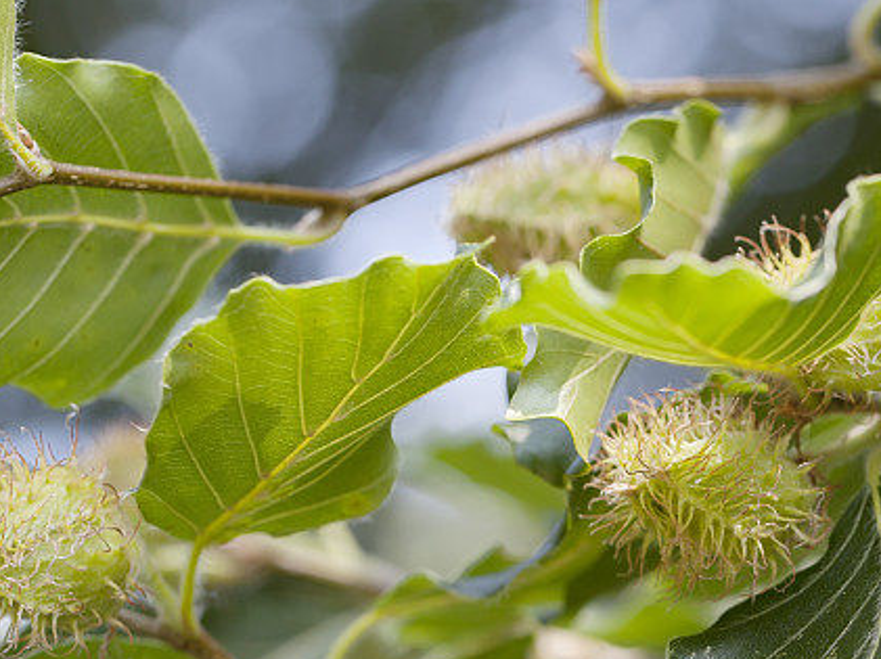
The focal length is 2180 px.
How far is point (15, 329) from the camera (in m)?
0.223
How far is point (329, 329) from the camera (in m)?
0.199
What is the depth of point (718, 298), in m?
0.182
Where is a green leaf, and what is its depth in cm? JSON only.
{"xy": [30, 247], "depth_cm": 22.0}
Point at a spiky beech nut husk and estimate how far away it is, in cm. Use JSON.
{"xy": [704, 490], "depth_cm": 20.3}
